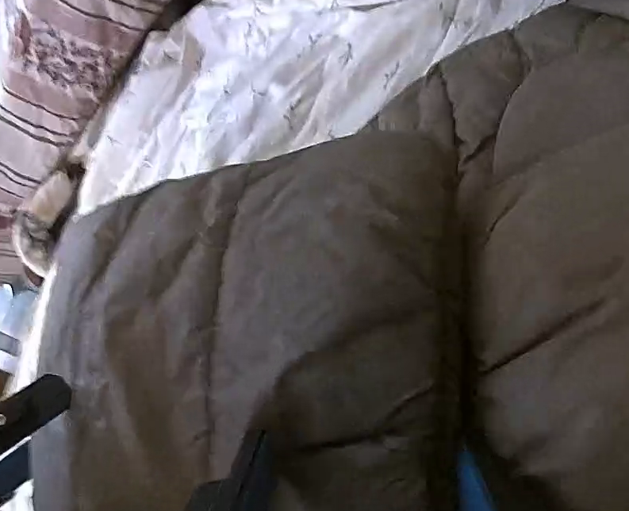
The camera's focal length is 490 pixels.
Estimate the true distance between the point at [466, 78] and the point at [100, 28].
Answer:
around 0.393 meters
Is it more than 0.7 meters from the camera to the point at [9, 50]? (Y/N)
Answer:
N
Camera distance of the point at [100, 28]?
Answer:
around 0.420 meters
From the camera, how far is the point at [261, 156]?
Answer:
around 0.318 meters
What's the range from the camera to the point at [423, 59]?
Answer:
around 0.272 meters
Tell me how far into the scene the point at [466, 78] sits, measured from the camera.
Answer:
around 0.192 meters
